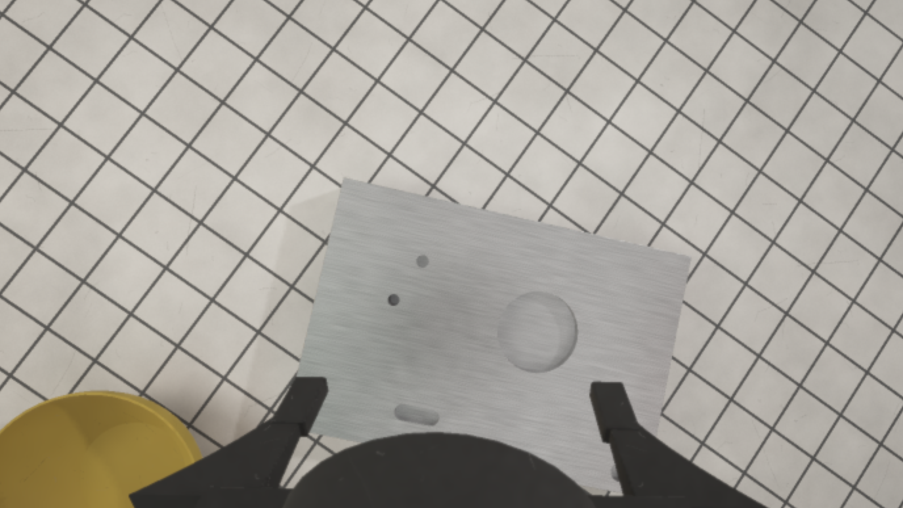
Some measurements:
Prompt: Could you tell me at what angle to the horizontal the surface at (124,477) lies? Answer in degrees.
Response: 0

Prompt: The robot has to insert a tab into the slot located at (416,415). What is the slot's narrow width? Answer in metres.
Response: 0.010

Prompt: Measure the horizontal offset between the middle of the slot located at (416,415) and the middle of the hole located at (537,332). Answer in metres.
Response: 0.087

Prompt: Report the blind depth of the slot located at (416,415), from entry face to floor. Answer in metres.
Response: 0.006

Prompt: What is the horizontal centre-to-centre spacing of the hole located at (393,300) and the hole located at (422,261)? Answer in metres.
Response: 0.029

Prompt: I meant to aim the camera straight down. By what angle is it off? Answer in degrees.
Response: 1

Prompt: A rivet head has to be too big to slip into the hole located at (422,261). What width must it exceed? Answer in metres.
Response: 0.008

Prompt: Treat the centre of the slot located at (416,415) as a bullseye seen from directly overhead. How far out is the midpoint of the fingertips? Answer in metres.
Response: 0.055

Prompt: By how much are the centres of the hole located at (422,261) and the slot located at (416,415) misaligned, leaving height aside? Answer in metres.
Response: 0.091

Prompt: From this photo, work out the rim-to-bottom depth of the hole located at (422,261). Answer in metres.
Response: 0.005

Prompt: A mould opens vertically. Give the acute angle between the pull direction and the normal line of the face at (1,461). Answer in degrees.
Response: 65

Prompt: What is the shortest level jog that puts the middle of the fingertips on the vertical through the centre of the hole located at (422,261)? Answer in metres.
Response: 0.046

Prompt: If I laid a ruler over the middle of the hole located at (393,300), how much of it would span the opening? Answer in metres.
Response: 0.007

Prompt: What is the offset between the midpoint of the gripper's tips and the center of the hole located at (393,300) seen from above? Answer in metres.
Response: 0.041

